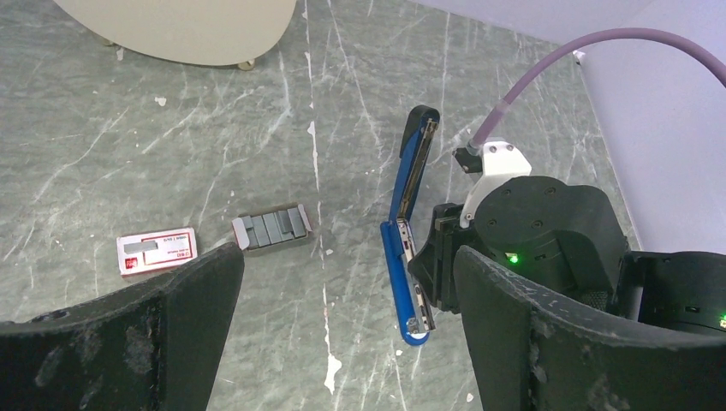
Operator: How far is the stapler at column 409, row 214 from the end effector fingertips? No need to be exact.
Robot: Distance is 32 cm.
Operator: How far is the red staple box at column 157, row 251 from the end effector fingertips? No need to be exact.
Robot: Distance is 28 cm.
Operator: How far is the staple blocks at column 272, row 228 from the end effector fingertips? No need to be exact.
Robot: Distance is 28 cm.
